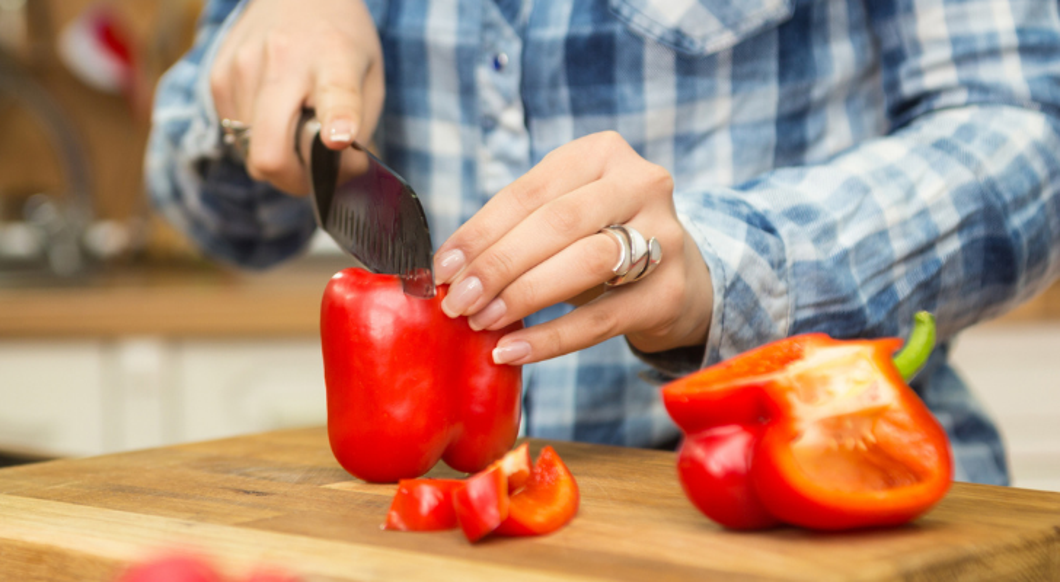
* **depth of the silver ring at (x=632, y=255):** 54.0 centimeters
* **distance from camera to the surface at (x=406, y=258):** 56.7 centimeters
* **depth offset the knife at (x=369, y=211) relative to the red bell pepper at (x=811, y=435):** 12.3 centimeters
* **nearer of the surface at (x=578, y=210) and the surface at (x=545, y=415):** the surface at (x=578, y=210)
* **distance from the surface at (x=588, y=69) to the silver ring at (x=632, y=255):** 18.4 centimeters
* **the shirt cuff at (x=731, y=282) depth value:** 58.4 centimeters
* **est. distance the red bell pepper at (x=811, y=435) to the shirt cuff at (x=731, y=282):** 10.9 centimeters
